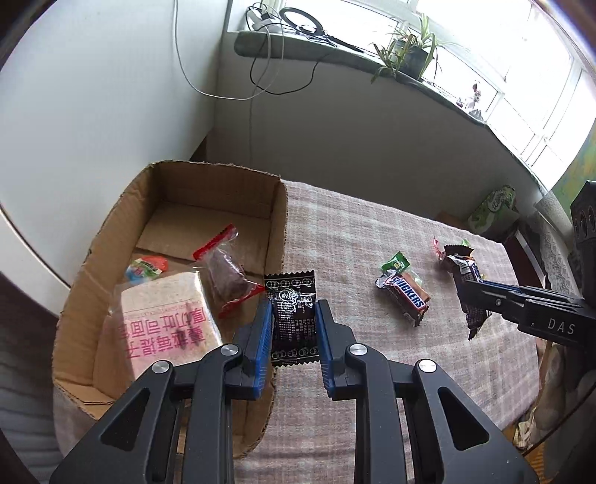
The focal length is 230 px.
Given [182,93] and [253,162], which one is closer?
[182,93]

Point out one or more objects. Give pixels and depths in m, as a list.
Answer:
- small colourful sweet (147, 268): 0.188 m
- large pale cracker pack (168, 317): 0.153 m
- black sachet (292, 309): 0.118 m

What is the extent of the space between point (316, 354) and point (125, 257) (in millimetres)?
218

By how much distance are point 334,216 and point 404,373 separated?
10.46 inches

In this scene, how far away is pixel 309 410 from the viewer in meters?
0.17

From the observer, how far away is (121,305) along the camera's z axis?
0.15m

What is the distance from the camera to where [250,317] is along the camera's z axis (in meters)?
0.21

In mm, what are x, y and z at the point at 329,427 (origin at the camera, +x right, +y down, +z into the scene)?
(32, 166, 160)

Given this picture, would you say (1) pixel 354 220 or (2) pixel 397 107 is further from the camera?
(2) pixel 397 107

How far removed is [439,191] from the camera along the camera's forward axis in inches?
29.90

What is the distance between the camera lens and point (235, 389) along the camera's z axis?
0.06m

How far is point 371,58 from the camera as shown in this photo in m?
0.44

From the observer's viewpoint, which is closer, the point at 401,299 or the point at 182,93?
the point at 401,299

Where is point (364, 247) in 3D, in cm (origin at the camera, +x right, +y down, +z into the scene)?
(9.4, 0.0, 29.6)

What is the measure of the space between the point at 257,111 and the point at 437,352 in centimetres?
69.5

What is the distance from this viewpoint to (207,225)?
10.05 inches

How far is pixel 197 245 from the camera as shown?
0.777 feet

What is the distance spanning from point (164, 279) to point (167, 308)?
31 mm
